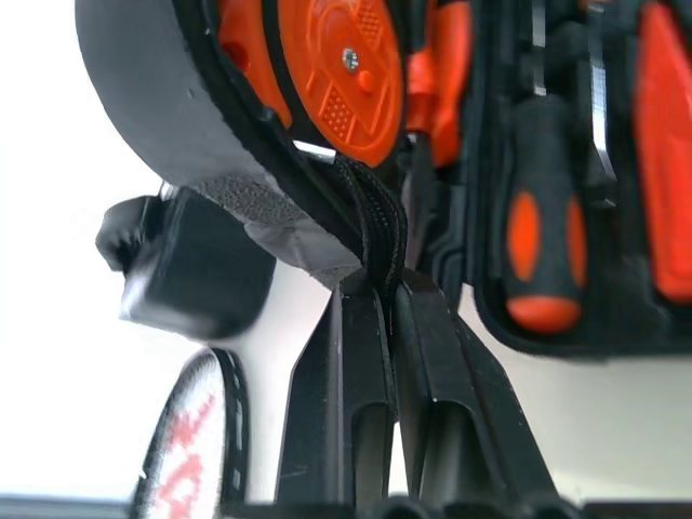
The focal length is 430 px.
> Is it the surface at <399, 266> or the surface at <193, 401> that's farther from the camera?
the surface at <193, 401>
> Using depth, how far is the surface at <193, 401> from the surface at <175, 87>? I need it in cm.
40.6 cm
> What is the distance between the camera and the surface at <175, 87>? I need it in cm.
7.1 cm
